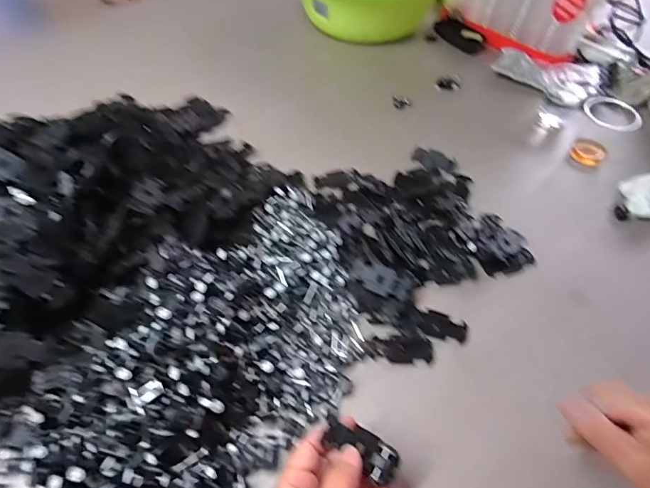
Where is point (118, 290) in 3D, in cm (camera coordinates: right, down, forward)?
(-21.5, 4.8, 43.0)

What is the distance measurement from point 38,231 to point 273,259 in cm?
22.0

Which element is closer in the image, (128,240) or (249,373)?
(249,373)

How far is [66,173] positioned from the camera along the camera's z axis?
42.0cm

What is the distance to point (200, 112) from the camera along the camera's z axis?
0.64 meters

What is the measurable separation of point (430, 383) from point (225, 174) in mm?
352

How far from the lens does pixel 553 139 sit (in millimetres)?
613

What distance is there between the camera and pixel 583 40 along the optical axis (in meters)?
0.72

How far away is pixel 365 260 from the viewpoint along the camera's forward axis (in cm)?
45.2

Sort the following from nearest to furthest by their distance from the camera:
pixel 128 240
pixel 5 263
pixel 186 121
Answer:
pixel 5 263, pixel 128 240, pixel 186 121

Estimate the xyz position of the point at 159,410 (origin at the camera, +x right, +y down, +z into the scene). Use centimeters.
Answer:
(-13.2, 13.4, 33.5)

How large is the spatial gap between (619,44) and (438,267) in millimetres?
653

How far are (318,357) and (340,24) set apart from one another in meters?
0.67

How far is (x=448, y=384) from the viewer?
39.8cm

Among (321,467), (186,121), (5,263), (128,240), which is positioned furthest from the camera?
(186,121)

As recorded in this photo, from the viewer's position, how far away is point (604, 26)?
780 mm

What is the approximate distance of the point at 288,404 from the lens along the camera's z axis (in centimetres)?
38.2

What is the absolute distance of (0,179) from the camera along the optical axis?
39.5 centimetres

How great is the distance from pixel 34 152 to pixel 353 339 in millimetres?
382

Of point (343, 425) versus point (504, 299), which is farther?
point (504, 299)

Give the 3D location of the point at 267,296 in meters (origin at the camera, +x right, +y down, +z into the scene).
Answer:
(-0.060, 0.055, 0.426)

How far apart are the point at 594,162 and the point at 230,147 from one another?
1.730 ft

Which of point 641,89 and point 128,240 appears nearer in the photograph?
point 128,240
